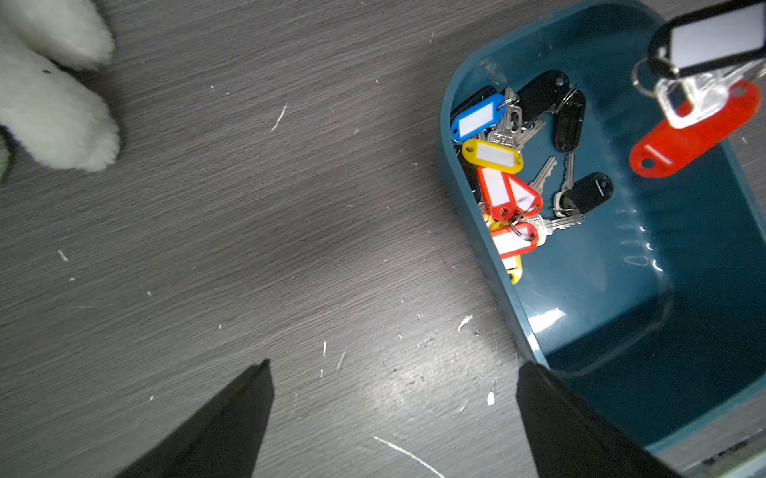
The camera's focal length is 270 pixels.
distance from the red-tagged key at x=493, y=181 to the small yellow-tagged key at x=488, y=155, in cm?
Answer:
It comes to 2.0 centimeters.
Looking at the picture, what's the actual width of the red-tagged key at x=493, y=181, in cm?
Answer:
Looks like 2.3 centimeters.
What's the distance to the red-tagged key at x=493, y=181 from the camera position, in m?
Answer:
I'd say 0.210 meters.
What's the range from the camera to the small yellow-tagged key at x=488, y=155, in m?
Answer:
0.205 meters or so.
